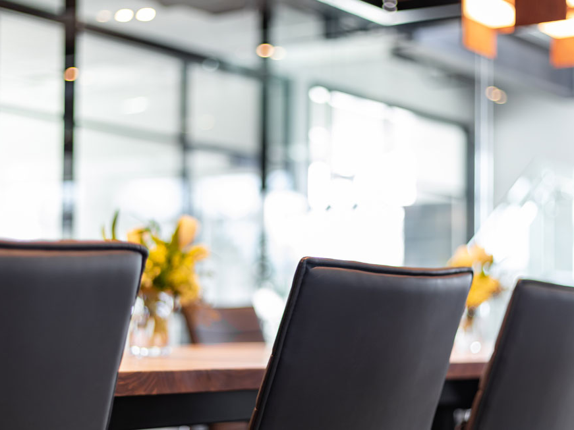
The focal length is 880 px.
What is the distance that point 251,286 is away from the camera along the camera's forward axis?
20.5 ft

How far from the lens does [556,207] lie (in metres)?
7.78

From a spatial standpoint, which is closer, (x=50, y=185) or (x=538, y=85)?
(x=50, y=185)

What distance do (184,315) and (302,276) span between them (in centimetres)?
215

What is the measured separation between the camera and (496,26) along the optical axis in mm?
3657

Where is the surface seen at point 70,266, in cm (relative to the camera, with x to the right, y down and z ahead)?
(-28, 7, 114)

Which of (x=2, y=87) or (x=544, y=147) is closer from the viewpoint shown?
(x=2, y=87)

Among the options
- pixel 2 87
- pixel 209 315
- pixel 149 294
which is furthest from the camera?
pixel 2 87

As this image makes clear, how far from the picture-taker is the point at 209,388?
1.90 metres

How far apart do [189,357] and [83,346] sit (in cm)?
127

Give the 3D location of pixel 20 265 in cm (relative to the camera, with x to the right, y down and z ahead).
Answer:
(-33, 6, 109)

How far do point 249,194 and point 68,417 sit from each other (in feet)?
16.7

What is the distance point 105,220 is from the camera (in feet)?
17.3

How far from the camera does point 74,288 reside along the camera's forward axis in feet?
3.76

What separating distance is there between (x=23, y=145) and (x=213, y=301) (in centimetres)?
180

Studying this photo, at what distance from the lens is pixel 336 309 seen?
4.65ft

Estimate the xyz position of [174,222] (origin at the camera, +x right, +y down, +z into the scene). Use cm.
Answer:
(-73, 5, 567)

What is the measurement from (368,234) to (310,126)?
3.13 ft

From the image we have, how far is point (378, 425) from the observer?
154 centimetres

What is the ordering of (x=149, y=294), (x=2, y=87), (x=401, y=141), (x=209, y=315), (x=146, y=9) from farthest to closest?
(x=401, y=141), (x=146, y=9), (x=2, y=87), (x=209, y=315), (x=149, y=294)

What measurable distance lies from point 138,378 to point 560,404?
93cm

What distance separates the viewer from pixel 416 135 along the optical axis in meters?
7.31

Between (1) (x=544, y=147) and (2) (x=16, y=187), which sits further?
(1) (x=544, y=147)
